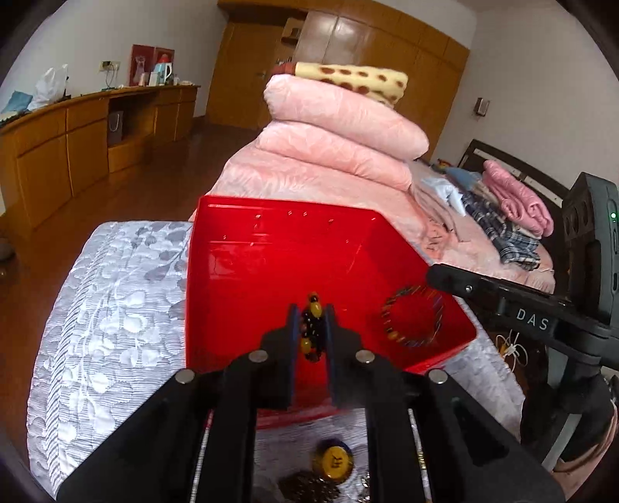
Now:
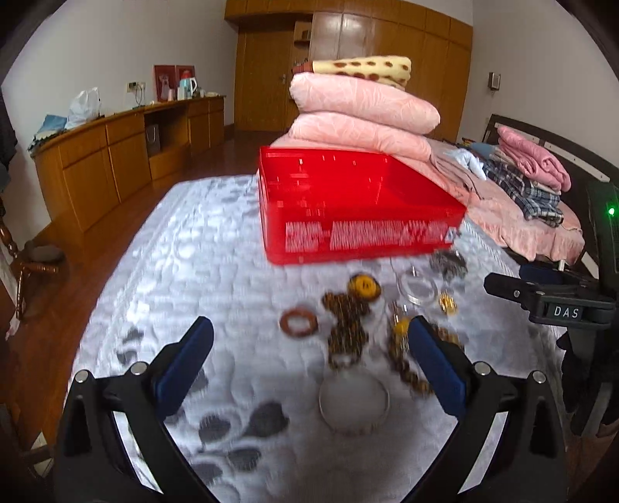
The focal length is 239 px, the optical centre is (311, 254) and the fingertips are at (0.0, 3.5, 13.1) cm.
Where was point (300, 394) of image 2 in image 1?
out of view
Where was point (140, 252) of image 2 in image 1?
[48, 363]
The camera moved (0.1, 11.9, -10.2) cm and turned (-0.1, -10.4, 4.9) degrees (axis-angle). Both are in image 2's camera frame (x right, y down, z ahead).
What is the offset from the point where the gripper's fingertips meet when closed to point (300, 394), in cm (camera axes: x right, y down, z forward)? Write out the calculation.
Same point in image 1: out of view, so can't triangulate
Depth ≈ 13.9 cm
Right of the camera ≈ -0.7 cm
Down from the camera ≈ 9.3 cm
Offset = (right, down, depth) - fingertips = (-0.7, 9.3, 13.9) - (0.0, 3.5, 13.1) = (-0.7, 5.8, 0.8) cm
Would closing now pinch that exact spot? no
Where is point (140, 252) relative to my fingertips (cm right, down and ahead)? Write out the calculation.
Same point in image 1: (48, 363)
Lens distortion: too large to triangulate
Depth ≈ 23.1 cm
Right of the camera ≈ -20.4 cm
Down from the camera ≈ -0.2 cm
Offset = (right, down, depth) - fingertips = (-20.4, -0.2, 23.1) - (0.0, 3.5, 13.1) = (-20.4, -3.7, 10.0) cm
Would closing now pinch that exact spot? no
